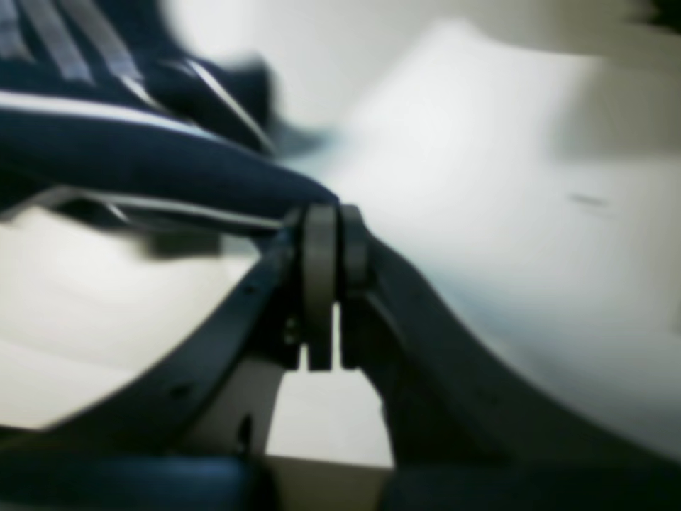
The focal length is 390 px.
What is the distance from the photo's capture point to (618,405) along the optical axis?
0.798 ft

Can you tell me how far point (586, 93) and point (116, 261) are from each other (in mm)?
319

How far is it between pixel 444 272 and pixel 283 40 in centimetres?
18.1

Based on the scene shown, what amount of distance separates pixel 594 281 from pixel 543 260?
0.118 feet

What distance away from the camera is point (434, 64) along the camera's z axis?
0.837 feet

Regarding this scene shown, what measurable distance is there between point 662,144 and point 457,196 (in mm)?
147

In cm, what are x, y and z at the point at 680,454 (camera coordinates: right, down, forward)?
(21.1, 12.3, 24.3)

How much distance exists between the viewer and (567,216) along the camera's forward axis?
25.3cm

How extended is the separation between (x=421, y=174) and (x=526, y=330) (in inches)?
4.61

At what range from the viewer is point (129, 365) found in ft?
0.73

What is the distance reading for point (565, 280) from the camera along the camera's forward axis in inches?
9.79

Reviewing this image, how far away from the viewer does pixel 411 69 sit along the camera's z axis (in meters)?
0.25

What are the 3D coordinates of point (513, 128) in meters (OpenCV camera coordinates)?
(0.113, -0.082, 0.255)

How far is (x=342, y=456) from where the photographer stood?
22.7cm

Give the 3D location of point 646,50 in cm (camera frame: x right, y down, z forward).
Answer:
(21.0, -14.0, 26.9)

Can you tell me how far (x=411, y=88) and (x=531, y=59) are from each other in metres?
0.09

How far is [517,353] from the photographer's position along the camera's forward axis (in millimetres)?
242

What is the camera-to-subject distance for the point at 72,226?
0.23 meters
